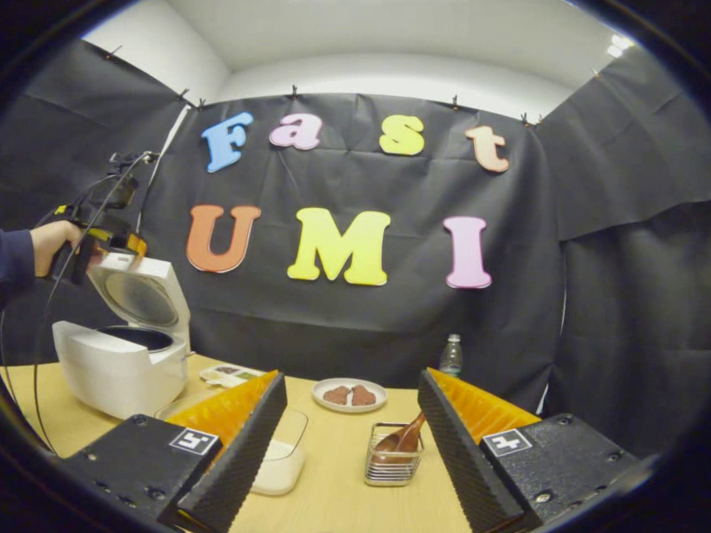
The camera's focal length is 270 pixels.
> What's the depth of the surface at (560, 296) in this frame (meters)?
0.88 meters
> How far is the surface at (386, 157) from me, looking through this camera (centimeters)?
103 centimeters
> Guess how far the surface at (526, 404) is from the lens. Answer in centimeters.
82 centimeters
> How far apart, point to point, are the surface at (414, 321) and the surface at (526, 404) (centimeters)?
70 centimeters
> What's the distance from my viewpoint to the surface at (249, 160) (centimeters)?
103 centimeters
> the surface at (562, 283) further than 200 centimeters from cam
nope
